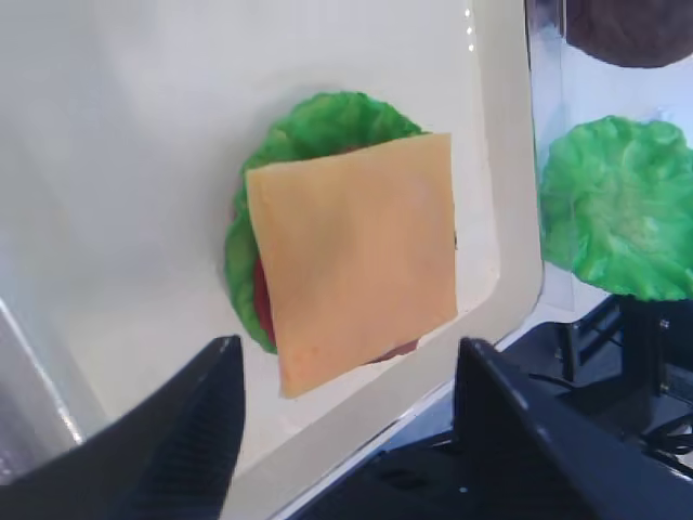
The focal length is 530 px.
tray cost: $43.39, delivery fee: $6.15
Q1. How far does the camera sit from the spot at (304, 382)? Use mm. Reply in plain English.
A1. The spot at (304, 382) lies at roughly 200 mm from the camera.

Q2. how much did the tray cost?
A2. $43.39

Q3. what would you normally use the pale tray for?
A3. it's normally used for holding or carrying things.

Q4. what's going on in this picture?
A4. two dark gripper fingers are over a pale tray holding a stack of what looks like sandwich fillings, with another frilly green piece off to the right.

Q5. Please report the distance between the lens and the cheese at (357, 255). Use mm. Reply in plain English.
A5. By my estimate, the cheese at (357, 255) is 201 mm from the camera.

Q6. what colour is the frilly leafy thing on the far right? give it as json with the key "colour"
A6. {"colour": "green"}

